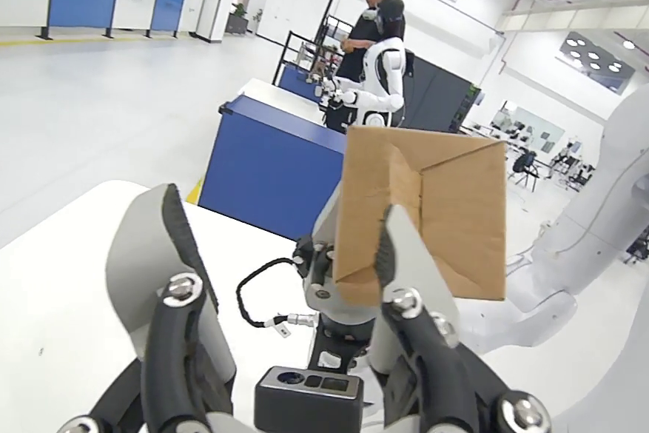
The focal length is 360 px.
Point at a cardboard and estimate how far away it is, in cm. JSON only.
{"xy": [449, 182], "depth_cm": 17.3}
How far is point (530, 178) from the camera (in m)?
6.71
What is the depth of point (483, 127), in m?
7.03
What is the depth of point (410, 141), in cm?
17.6
